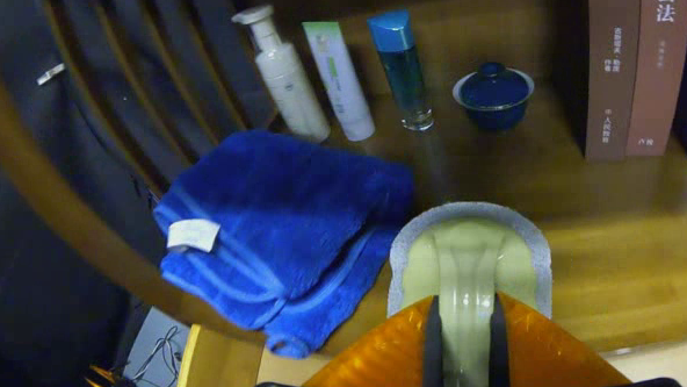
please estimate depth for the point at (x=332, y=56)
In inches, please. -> 13.2
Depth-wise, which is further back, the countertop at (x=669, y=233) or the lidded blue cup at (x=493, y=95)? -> lidded blue cup
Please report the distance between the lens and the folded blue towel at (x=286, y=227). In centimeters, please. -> 25.5
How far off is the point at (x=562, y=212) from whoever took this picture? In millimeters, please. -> 246
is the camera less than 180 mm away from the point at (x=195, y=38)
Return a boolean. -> false
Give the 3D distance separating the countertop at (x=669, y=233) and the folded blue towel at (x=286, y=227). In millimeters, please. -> 266
